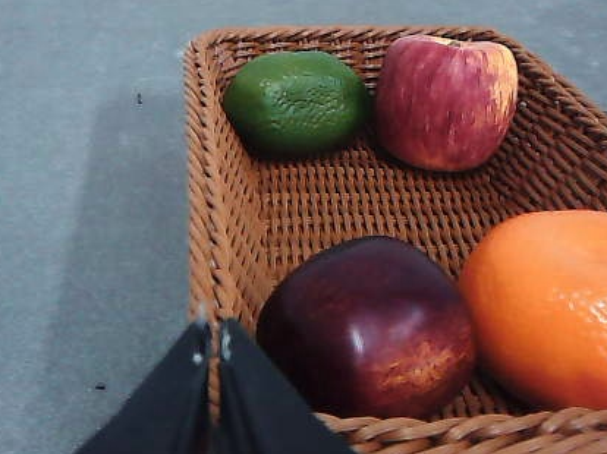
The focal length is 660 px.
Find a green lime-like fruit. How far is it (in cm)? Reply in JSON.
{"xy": [291, 101], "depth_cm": 35.0}
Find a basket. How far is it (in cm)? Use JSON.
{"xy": [264, 217], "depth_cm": 33.4}
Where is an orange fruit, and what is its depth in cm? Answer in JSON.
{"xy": [563, 287], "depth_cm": 21.1}
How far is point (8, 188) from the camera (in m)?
0.38
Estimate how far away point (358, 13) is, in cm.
62.7
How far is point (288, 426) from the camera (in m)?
0.09
